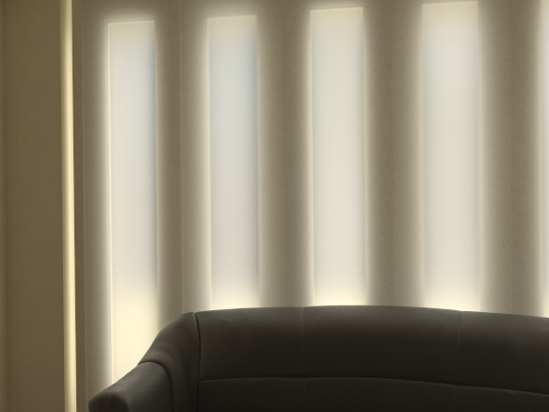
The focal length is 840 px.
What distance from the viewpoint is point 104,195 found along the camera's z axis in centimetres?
448

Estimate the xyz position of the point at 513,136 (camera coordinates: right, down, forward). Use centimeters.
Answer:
(114, -33, 408)

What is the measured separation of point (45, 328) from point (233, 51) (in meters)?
1.84

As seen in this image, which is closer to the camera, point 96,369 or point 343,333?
point 343,333

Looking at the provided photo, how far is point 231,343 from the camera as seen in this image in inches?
156

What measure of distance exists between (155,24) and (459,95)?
161cm

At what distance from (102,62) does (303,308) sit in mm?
1714

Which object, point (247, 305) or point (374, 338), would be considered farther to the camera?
point (247, 305)

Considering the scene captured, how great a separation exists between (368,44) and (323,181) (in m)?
0.72

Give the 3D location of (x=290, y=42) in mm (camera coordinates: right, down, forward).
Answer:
(81, -833, 4271)

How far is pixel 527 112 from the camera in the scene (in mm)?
4064

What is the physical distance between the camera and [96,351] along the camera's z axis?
4510mm

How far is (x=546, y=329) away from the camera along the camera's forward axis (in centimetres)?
377

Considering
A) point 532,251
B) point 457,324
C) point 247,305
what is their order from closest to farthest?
point 457,324, point 532,251, point 247,305

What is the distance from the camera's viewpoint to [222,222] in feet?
14.3

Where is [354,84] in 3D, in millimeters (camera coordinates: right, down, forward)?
(399, -609, 4214)

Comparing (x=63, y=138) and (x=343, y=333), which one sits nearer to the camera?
(x=343, y=333)

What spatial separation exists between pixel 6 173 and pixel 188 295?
126 centimetres

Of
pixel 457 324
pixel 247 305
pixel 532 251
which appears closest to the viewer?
pixel 457 324

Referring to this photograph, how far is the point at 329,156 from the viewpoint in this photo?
4246mm

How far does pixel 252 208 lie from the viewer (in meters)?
4.33

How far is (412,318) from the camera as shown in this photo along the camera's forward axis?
3.88m

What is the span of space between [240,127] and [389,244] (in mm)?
964
